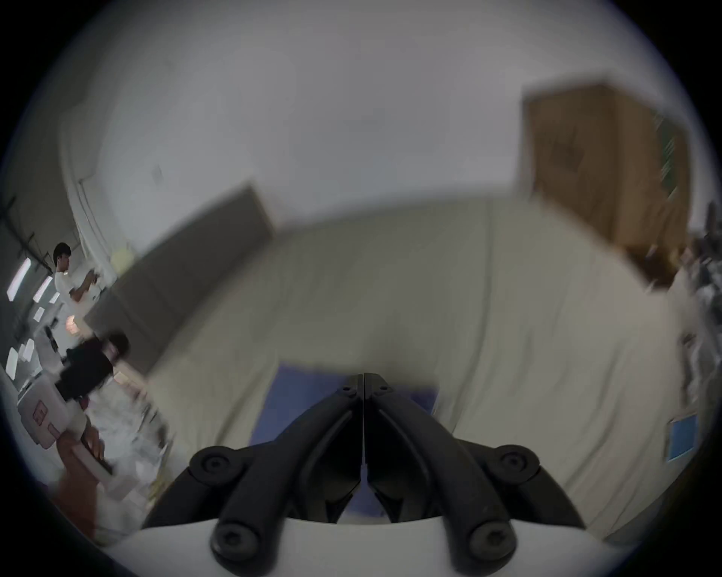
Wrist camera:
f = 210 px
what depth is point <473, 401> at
0.221 m.
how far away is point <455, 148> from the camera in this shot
0.757 m.
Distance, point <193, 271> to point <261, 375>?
0.707 m.
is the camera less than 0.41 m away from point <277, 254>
Nope.
